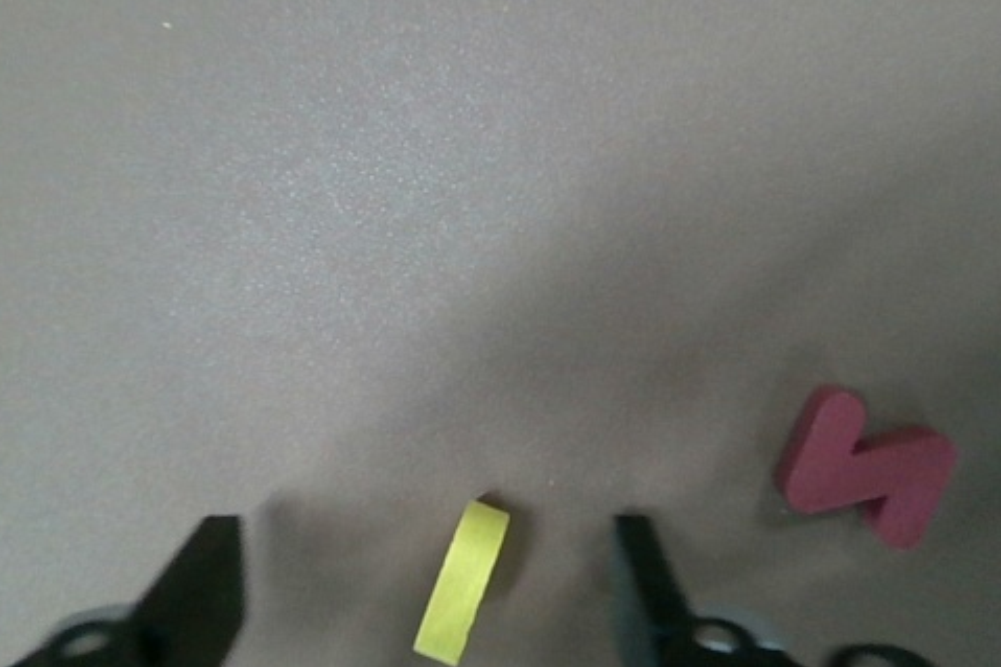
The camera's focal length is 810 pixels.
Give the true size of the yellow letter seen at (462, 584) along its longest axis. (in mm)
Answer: about 28 mm
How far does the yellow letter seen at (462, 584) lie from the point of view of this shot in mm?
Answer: about 141 mm
